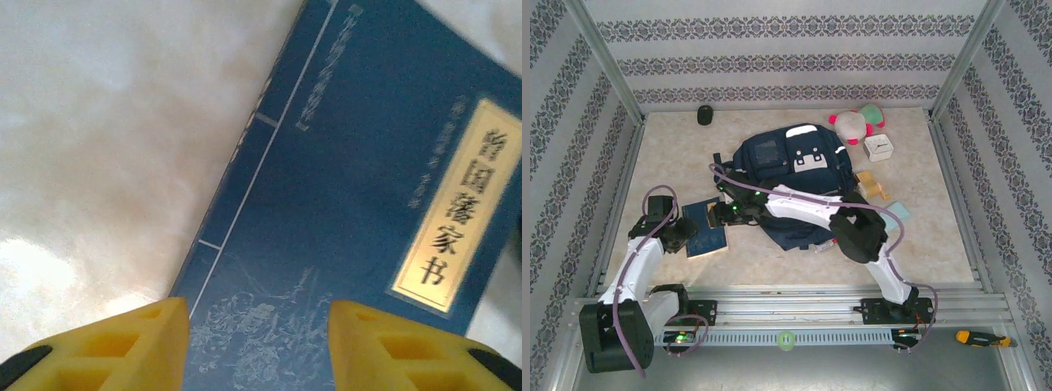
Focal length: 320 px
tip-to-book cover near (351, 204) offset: right by 1 inch / up by 0 inches / forward by 2 inches
